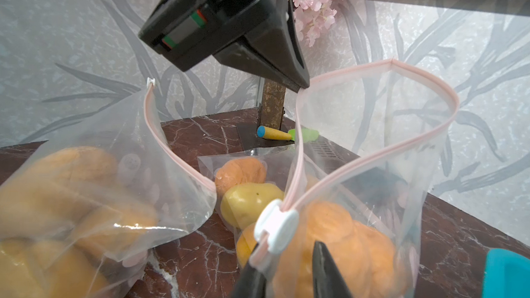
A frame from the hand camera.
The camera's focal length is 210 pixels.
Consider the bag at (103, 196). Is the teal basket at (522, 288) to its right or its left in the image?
right

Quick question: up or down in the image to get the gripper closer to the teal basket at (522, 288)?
down

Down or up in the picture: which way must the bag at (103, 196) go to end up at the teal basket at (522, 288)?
down

